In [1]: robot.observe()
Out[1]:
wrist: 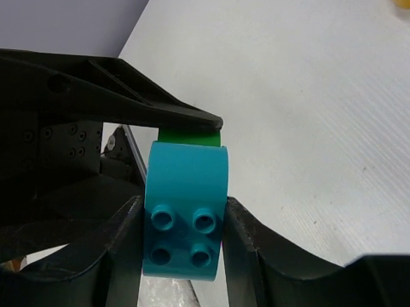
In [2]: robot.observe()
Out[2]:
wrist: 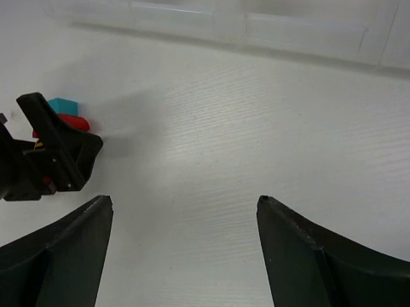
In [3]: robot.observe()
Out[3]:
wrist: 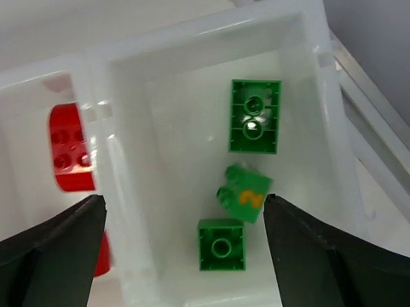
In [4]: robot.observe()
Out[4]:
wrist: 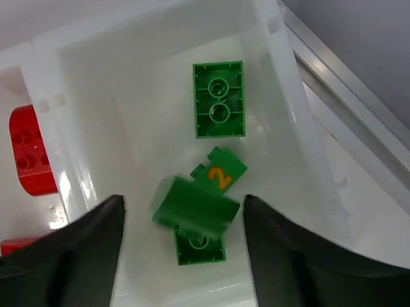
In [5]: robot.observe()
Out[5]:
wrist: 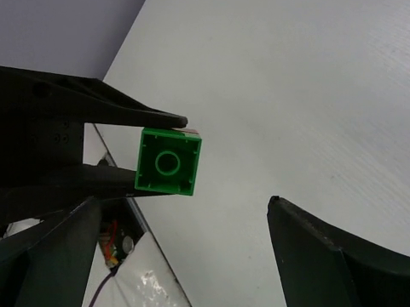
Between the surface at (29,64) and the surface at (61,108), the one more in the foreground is the surface at (61,108).
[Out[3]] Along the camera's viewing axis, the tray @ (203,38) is 16.8 cm out.
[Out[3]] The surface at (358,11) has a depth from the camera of 22.0 cm.
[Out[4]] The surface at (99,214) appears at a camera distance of 11.4 cm.
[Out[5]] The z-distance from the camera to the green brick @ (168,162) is 17.8 cm.
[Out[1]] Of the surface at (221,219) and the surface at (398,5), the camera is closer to the surface at (221,219).
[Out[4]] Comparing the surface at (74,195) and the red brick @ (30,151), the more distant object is the red brick @ (30,151).
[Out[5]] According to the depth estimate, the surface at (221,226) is 45.1 cm from the camera.
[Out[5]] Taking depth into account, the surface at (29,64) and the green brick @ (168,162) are 60.7 cm apart.
